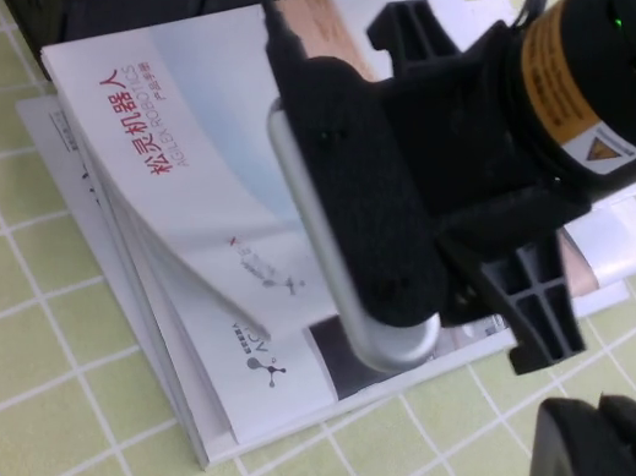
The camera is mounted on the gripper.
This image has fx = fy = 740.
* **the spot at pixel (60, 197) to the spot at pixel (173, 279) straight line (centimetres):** 7.9
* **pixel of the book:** (186, 196)
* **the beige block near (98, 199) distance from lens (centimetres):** Not in this picture.
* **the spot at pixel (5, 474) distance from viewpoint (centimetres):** 32.1
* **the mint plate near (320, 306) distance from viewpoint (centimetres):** Not in the image.
